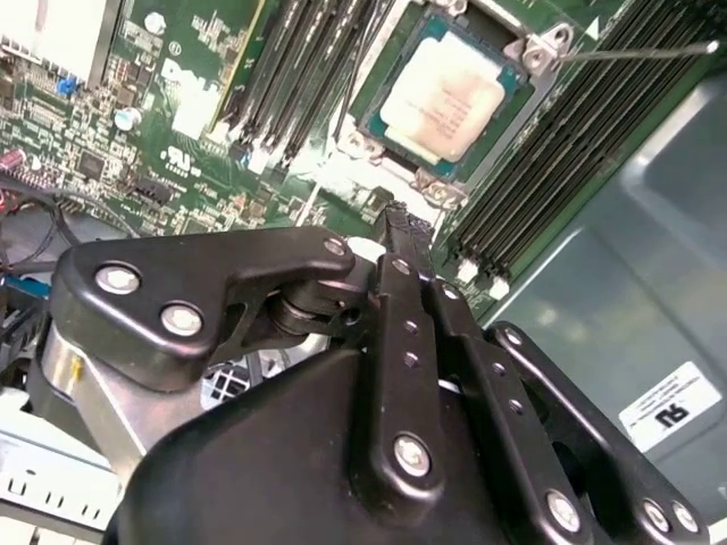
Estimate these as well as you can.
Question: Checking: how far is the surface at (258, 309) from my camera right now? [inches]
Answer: 3.9 inches.

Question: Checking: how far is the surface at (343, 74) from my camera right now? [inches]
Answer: 7.6 inches.

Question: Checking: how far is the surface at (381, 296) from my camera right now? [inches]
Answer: 4.0 inches.

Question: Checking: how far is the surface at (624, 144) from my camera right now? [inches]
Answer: 8.1 inches.

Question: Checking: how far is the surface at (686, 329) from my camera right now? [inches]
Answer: 5.8 inches.

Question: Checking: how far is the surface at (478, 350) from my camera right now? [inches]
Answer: 3.8 inches.

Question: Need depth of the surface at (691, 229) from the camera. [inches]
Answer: Somewhere near 6.5 inches.

